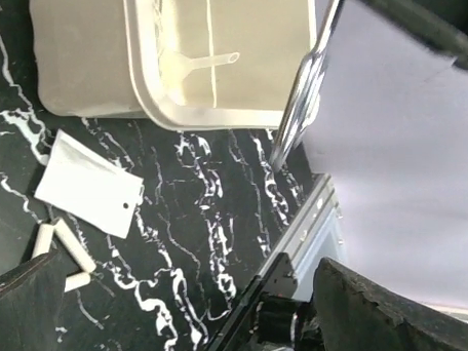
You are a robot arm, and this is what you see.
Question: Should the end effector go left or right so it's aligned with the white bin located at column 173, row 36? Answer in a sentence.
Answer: With respect to the fingers, the white bin is located on the left.

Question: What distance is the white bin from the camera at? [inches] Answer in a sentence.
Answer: Along the camera's viewing axis, the white bin is 17.7 in out.

